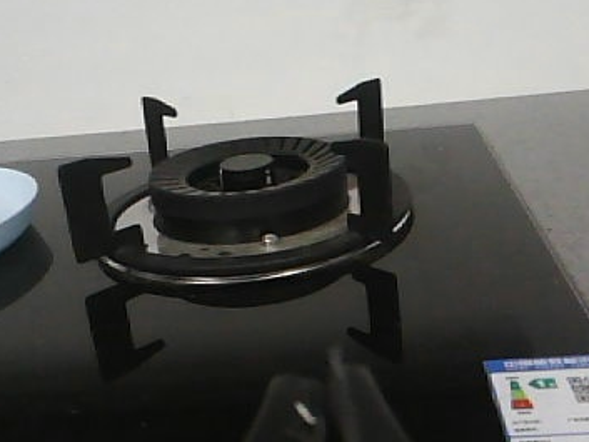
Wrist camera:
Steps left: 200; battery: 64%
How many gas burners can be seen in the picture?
There is one gas burner in view.
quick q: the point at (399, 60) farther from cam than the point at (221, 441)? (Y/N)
Y
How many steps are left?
200 steps
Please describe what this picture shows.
A gas burner with black pan supports sits on a glossy black cooktop, with part of a light blue dish on the left, a printed label at the lower right and dark gripper tips at the bottom.
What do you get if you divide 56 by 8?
Dividing 56 by 8 gives 7.
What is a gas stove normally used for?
It is normally used for heating and cooking food.
